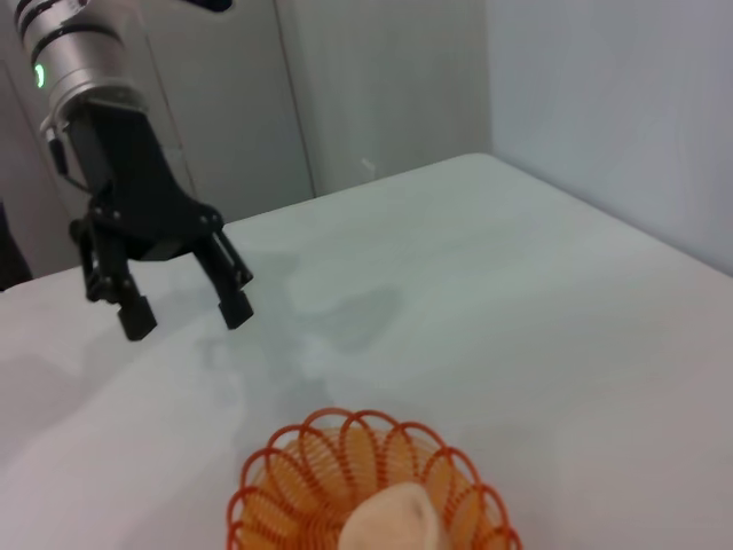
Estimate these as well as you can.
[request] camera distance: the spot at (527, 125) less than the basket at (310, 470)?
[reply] No.
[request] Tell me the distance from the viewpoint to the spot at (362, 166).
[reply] 149.5 centimeters.
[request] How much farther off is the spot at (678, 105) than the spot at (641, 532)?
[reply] 21.2 centimeters.
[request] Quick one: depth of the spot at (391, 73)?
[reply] 122.0 centimeters.
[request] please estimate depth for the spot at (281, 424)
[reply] 48.7 centimeters.
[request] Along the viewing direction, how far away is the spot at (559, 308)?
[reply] 58.0 centimeters.
